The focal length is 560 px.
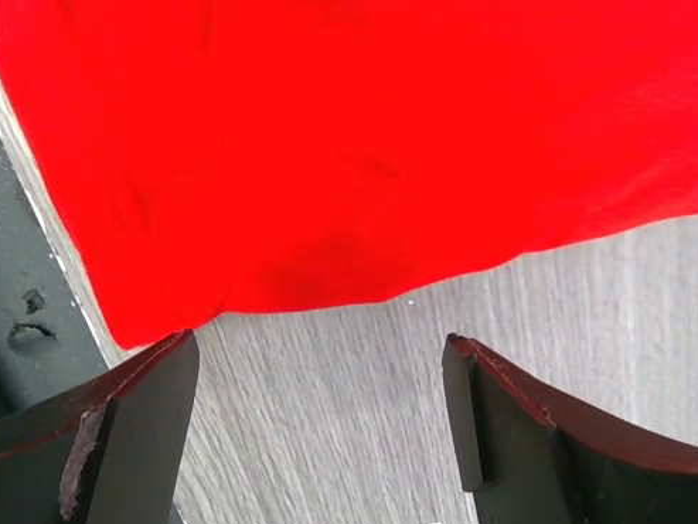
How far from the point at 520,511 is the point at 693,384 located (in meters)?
0.202

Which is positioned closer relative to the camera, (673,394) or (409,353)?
(409,353)

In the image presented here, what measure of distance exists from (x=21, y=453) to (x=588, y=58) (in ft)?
0.630

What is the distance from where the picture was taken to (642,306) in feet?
0.759

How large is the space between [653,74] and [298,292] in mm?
143

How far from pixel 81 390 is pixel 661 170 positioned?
20.5cm

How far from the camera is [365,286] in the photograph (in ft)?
0.637

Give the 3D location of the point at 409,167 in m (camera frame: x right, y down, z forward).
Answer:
(0.020, -0.031, 0.183)

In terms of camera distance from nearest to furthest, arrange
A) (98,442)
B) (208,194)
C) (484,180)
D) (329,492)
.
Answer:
1. (98,442)
2. (208,194)
3. (484,180)
4. (329,492)

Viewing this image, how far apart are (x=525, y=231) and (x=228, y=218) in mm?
105

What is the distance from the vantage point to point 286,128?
0.555ft

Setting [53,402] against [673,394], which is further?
[673,394]

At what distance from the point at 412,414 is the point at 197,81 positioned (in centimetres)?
14.5

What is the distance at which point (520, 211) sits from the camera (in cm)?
19.9

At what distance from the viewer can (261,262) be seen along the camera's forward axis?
18.0 cm

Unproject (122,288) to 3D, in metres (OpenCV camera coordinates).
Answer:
(-0.071, 0.008, 0.172)

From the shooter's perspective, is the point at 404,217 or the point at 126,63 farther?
the point at 404,217

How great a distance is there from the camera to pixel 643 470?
60mm

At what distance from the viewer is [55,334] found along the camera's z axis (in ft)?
0.624

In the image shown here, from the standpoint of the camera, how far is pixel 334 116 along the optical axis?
17.2 centimetres

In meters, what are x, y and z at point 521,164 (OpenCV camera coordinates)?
(0.059, -0.033, 0.193)

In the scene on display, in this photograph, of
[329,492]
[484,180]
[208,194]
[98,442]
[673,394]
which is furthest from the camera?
[673,394]

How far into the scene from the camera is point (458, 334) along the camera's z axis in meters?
0.213
